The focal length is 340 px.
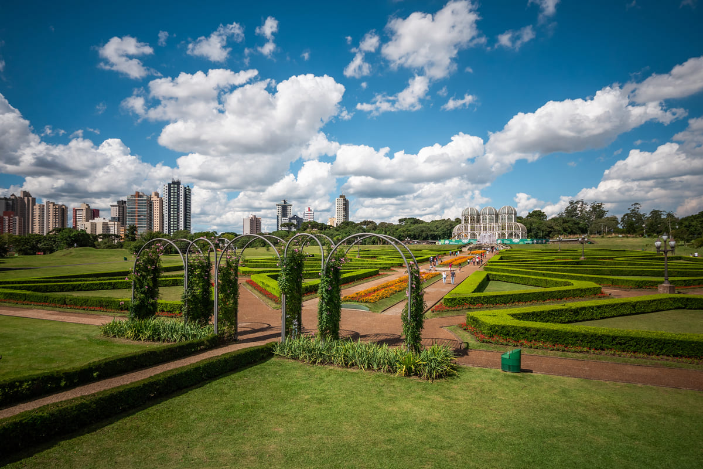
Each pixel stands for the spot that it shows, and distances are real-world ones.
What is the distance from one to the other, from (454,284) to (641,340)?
15.2 metres

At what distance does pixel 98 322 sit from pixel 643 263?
128 ft

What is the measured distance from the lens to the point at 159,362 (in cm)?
995

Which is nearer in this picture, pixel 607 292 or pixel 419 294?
pixel 419 294

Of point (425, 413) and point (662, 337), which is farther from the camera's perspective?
point (662, 337)

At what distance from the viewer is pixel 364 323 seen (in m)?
15.2

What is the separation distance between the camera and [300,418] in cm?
672

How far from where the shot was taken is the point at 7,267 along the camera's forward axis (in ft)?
122

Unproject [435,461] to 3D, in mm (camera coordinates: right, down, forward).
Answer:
(1340, 3609, 5359)

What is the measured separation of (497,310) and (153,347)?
13.1m

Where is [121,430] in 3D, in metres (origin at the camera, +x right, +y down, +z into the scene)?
(-4.31, 3.66, 6.30)

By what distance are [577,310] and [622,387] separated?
22.8ft

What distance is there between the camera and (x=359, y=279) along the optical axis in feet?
90.0

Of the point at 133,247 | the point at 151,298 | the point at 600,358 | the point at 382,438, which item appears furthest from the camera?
the point at 133,247

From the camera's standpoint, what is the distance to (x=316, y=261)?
3672cm

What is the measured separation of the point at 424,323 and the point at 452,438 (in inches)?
361

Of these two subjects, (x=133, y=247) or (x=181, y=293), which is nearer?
(x=181, y=293)

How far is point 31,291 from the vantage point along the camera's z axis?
1972 centimetres

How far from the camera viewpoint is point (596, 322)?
14391 mm

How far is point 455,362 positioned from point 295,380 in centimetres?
476

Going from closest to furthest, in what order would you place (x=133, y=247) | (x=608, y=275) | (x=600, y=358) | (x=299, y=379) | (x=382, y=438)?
(x=382, y=438) → (x=299, y=379) → (x=600, y=358) → (x=608, y=275) → (x=133, y=247)

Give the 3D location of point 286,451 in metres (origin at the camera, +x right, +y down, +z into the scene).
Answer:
(-1.10, 3.63, 5.64)

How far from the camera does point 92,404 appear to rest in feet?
21.3
